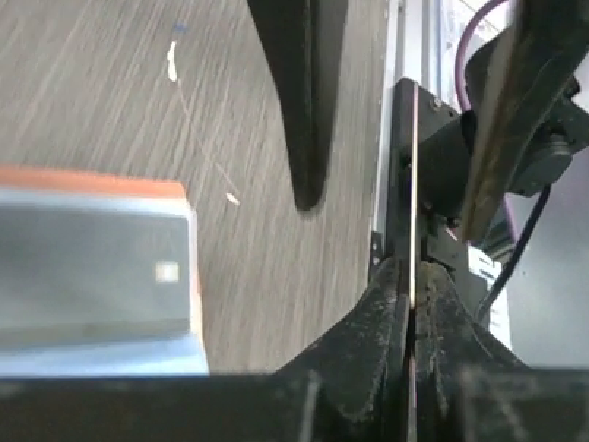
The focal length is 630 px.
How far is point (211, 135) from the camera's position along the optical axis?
0.372 m

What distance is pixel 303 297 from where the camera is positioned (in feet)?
1.171

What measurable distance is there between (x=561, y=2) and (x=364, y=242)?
0.969ft

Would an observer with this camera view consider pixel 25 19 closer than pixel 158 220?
No

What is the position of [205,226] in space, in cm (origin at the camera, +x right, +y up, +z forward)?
(-4.4, -0.2, 34.2)

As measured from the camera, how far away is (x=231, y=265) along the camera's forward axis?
34.0 cm

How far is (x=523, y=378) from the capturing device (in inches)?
1.30

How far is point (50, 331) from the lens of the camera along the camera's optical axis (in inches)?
10.40

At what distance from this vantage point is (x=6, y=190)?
264 mm

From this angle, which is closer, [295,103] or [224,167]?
[295,103]

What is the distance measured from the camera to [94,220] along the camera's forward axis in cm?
28.1

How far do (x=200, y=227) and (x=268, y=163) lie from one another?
68mm

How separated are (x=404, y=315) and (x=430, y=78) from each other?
0.472m

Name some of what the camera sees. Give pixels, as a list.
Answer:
- thin tan plastic credit card [412, 195]

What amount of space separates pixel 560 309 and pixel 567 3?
1.414 feet

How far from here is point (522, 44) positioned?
0.126 metres

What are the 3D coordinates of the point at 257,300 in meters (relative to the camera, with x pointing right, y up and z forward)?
(-0.017, -0.041, 0.340)

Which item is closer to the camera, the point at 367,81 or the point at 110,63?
the point at 110,63
